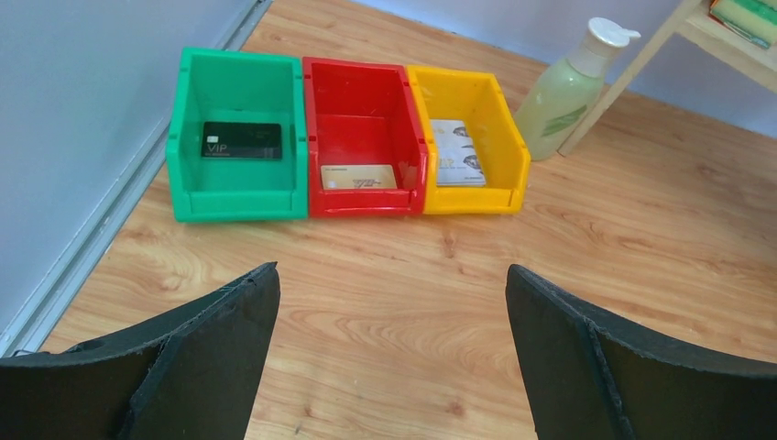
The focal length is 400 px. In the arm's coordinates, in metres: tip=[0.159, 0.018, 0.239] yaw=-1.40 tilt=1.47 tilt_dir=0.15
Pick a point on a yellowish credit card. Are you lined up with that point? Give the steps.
Yellowish credit card: pixel (341, 176)
Going straight down, the gripper lands at: (335, 390)
Error right in the picture ≈ -0.013 m
Error up in the picture ≈ 0.230 m
Picture right, in the arm's axes = (cos(yaw), sin(yaw)) = (cos(-1.40), sin(-1.40)) = (0.170, -0.985)
Picture up, in the arm's axes = (-sin(yaw), cos(yaw)) = (0.985, 0.170)
Move = error right × picture right + error up × picture up = -0.013 × (0.170, -0.985) + 0.230 × (0.985, 0.170) = (0.224, 0.052) m
New position = tip + move = (0.159, 0.018) + (0.224, 0.052) = (0.383, 0.070) m
Length of the move = √(0.224² + 0.052²) = 0.230 m
Lined up (within 0.02 m)? 0.230 ≥ 0.02, so no
